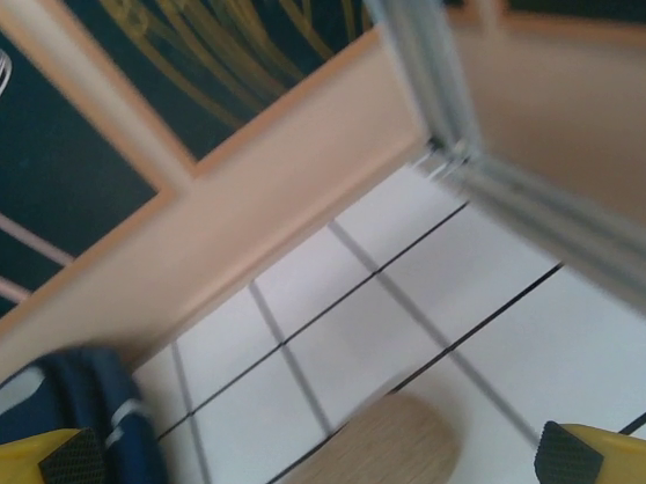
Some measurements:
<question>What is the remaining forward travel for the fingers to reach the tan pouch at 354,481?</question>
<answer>roughly 10.5 centimetres</answer>
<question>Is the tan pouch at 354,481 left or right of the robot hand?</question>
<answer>right</answer>
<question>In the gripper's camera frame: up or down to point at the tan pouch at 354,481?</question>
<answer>down</answer>
